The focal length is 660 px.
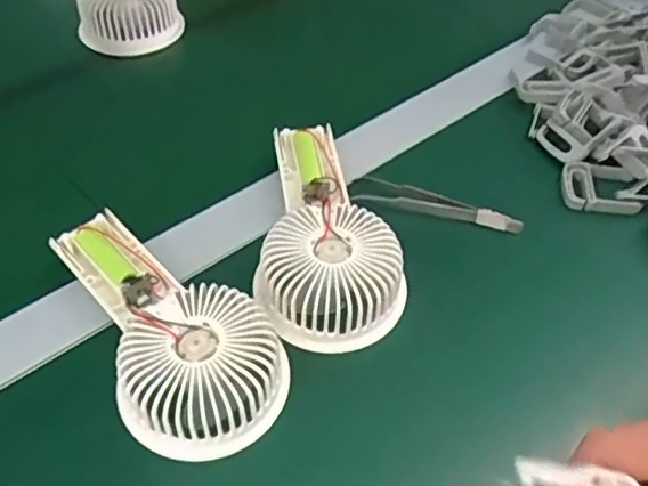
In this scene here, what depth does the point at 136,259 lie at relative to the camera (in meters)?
0.38

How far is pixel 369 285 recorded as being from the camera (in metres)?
0.37

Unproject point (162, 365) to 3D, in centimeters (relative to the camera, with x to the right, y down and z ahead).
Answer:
(-7.8, 6.0, 32.0)

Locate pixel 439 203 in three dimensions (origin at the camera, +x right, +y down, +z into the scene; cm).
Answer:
(7.6, -2.6, 43.2)

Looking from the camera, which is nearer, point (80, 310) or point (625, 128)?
point (80, 310)

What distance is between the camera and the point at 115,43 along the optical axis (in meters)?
0.55

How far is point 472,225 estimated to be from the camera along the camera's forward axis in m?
0.43

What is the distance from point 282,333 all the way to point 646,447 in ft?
0.63

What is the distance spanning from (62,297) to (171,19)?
0.31m

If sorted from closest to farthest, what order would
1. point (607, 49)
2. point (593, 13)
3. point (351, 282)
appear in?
point (351, 282) < point (607, 49) < point (593, 13)

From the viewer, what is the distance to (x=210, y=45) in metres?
0.73

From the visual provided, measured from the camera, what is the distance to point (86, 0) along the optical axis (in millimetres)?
558

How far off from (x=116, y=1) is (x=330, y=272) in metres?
0.35

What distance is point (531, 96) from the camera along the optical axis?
19.90 inches

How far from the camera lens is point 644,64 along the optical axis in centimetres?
53.7

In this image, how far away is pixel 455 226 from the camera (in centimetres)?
43.1

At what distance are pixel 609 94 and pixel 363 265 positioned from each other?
0.867 feet

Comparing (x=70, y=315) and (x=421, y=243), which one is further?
(x=421, y=243)

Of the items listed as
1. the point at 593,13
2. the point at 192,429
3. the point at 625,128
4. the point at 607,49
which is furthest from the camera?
the point at 593,13

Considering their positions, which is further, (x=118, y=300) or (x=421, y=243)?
(x=421, y=243)

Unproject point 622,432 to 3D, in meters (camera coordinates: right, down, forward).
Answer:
(0.117, 0.074, 0.257)

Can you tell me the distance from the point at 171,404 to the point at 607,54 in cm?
44.5

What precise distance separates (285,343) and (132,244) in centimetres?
10.9
